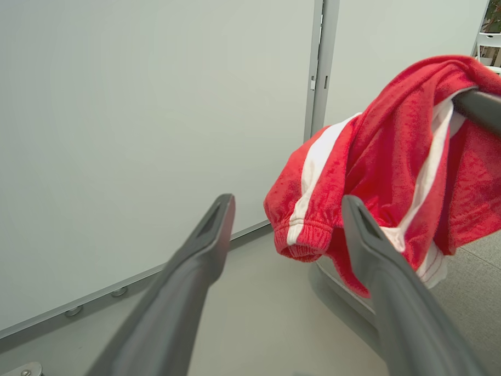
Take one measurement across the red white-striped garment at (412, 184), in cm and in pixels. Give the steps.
Actual size ≈ 11.0 cm
Edges: (362, 112), (456, 247)
Apparent size = sqrt((456 - 362)^2 + (247 - 112)^2) = 165 px
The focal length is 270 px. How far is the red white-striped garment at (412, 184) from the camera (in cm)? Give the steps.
Distance from the camera = focal length * actual size / apparent size = 270 * 11.0 / 165 = 18.0 cm
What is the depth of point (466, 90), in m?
0.15
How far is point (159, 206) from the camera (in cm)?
61.2
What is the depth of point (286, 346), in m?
0.59
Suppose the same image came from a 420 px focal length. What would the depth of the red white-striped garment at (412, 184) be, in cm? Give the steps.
Distance from the camera = focal length * actual size / apparent size = 420 * 11.0 / 165 = 28.0 cm
